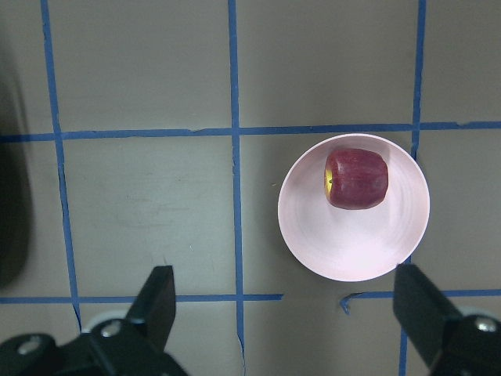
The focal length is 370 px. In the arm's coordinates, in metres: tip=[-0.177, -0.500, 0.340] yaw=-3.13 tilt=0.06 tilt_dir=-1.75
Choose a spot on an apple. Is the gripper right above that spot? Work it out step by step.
Apple: pixel (355, 171)
Where the gripper would land: (268, 179)
Gap right in the image: about 0.098 m
Gap up in the image: about 0.016 m
Image right, in the arm's axes = (cos(yaw), sin(yaw)) = (cos(-3.13), sin(-3.13)) = (-1.000, -0.012)
Image up, in the arm's axes = (-sin(yaw), cos(yaw)) = (0.012, -1.000)
Move = gap right * image right + gap up * image up = 0.098 * (-1.000, -0.012) + 0.016 * (0.012, -1.000) = (-0.098, -0.017) m
New position = tip + move = (-0.177, -0.500) + (-0.098, -0.017) = (-0.275, -0.517) m
Distance to move = sqrt((-0.098)^2 + (-0.017)^2) = 0.099 m
Lined up (within 0.02 m)? 0.099 >= 0.02, so no
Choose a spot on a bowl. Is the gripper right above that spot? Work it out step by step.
Bowl: pixel (348, 246)
Where the gripper would land: (268, 179)
Gap right in the image: about 0.109 m
Gap up in the image: about -0.094 m
Image right, in the arm's axes = (cos(yaw), sin(yaw)) = (cos(-3.13), sin(-3.13)) = (-1.000, -0.012)
Image up, in the arm's axes = (-sin(yaw), cos(yaw)) = (0.012, -1.000)
Move = gap right * image right + gap up * image up = 0.109 * (-1.000, -0.012) + (-0.094) * (0.012, -1.000) = (-0.110, 0.093) m
New position = tip + move = (-0.177, -0.500) + (-0.110, 0.093) = (-0.287, -0.407) m
Distance to move = sqrt((-0.110)^2 + 0.093^2) = 0.144 m
Lined up (within 0.02 m)? 0.144 >= 0.02, so no
